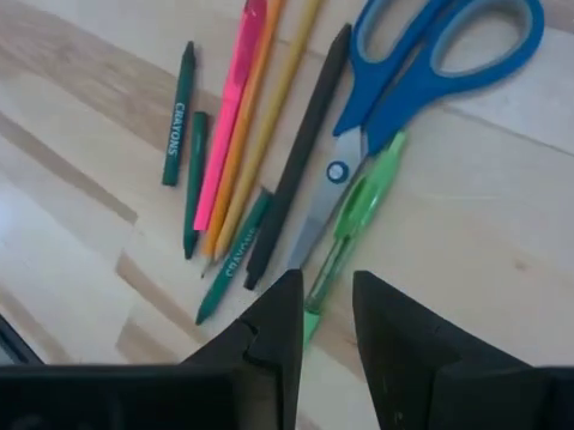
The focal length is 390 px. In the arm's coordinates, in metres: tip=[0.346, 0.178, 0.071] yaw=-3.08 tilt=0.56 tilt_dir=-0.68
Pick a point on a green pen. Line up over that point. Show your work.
Green pen: at (356, 216)
Where the gripper would land: (387, 259)
Offset right in the picture ~ -0.014 m
Offset up in the picture ~ 0.020 m
Picture right, in the arm's axes = (cos(yaw), sin(yaw)) = (cos(-3.08), sin(-3.08)) = (-0.998, -0.062)
Picture up, in the arm's axes = (-sin(yaw), cos(yaw)) = (0.062, -0.998)
Move = offset right * picture right + offset up * picture up = -0.014 * (-0.998, -0.062) + 0.020 * (0.062, -0.998) = (0.015, -0.019) m
New position = tip + move = (0.346, 0.178) + (0.015, -0.019) = (0.361, 0.159) m
Distance to move = sqrt(0.015**2 + (-0.019)**2) = 0.024 m
Lined up already (within 0.02 m)? 0.024 >= 0.02, so no
